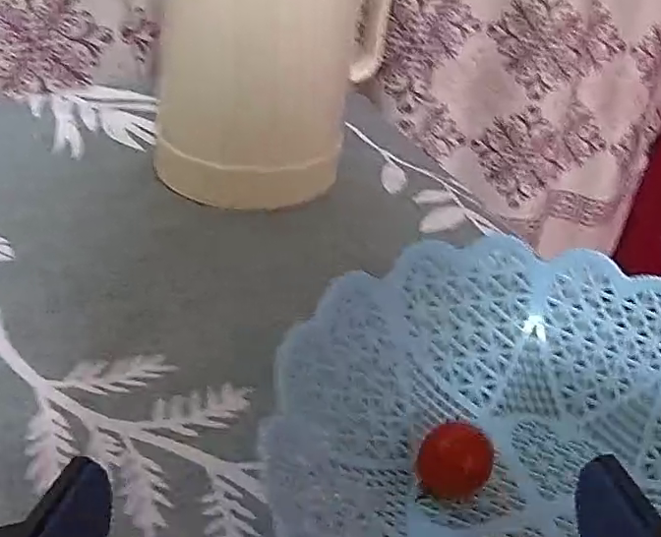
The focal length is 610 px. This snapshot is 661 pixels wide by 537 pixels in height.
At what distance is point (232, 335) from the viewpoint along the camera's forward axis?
0.898 feet

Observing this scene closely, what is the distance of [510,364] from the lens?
262 mm

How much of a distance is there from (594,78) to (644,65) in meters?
0.09

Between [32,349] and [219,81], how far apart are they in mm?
177

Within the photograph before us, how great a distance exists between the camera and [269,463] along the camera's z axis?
0.16m

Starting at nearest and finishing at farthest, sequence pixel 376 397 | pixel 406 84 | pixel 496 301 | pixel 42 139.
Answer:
pixel 376 397, pixel 496 301, pixel 42 139, pixel 406 84

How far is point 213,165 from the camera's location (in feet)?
1.16

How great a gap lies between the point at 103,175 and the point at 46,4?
21.8 cm

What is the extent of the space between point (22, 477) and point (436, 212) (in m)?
0.28

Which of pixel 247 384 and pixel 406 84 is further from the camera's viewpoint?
pixel 406 84

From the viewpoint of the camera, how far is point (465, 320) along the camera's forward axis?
0.26 meters

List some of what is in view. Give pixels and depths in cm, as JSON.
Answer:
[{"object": "red tomato", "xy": [453, 460], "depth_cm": 20.4}, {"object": "light blue lattice basket", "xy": [591, 342], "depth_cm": 26.3}]

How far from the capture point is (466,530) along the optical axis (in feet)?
0.67

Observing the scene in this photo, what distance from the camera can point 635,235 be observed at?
3.370 ft

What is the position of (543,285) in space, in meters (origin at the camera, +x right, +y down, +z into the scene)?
(0.098, 0.007, 0.266)

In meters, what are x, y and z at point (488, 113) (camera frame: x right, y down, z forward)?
(0.204, -0.203, 0.754)

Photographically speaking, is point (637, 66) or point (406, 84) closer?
point (406, 84)

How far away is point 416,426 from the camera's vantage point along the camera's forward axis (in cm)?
23.9
